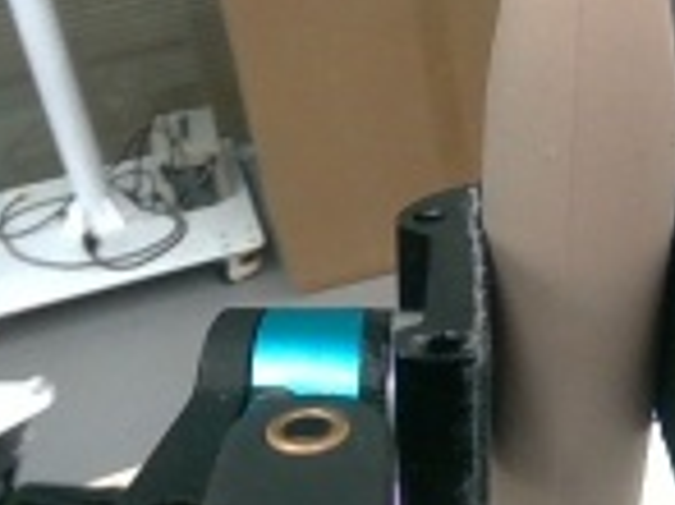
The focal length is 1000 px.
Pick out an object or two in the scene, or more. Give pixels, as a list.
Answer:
- handle (580, 254)

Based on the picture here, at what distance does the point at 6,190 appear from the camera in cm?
268.7

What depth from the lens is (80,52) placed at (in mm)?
2552

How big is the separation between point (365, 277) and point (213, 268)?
0.348m

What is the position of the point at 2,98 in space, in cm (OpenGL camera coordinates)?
(-81.6, 38.2, -258.7)

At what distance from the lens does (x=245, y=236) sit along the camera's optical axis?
2227 millimetres

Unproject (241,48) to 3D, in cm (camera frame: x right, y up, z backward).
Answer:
(-17.6, 38.8, -192.9)

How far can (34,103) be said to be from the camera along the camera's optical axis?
8.552 feet

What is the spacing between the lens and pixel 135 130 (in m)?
2.660

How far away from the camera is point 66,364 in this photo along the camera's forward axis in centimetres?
204.0

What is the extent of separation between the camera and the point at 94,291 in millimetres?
2162

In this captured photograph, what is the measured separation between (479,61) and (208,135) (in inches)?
32.78

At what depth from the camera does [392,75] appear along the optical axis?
1.968 metres

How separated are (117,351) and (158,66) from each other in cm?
86.8
